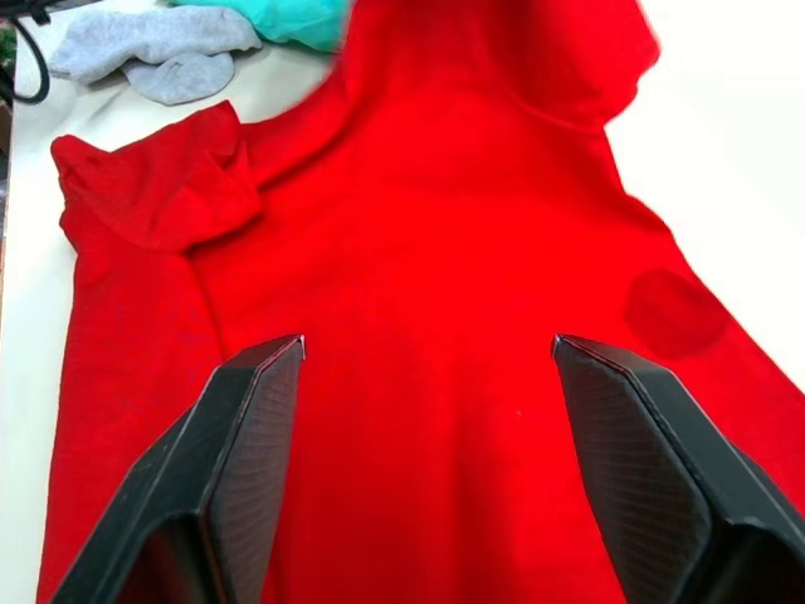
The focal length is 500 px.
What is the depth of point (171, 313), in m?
0.23
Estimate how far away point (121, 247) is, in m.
0.25
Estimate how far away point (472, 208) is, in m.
0.25
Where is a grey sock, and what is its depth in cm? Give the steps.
Location: (191, 76)
Endpoints: (132, 85), (234, 71)
Size in pixels = √((234 − 132)² + (85 − 71)²) = 103 px
True size ≈ 7.5 cm
Depth = focal length × true size ÷ size in pixels = 500 × 7.5 ÷ 103 = 36.4 cm
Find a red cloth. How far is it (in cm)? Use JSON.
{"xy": [432, 219], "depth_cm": 24.6}
